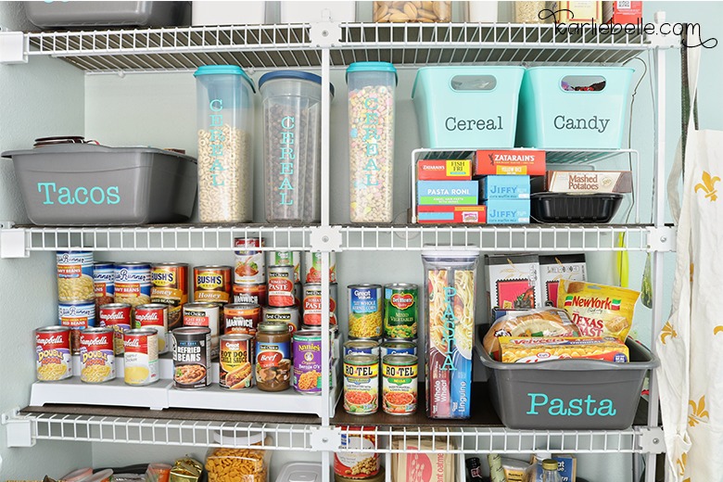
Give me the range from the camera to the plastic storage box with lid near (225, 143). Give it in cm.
153.8
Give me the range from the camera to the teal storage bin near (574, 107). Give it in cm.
147.6
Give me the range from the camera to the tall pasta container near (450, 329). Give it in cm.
148.0
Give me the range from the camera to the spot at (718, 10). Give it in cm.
170.5
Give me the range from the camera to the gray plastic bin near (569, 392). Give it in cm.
143.2
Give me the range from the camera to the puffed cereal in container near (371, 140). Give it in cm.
149.7
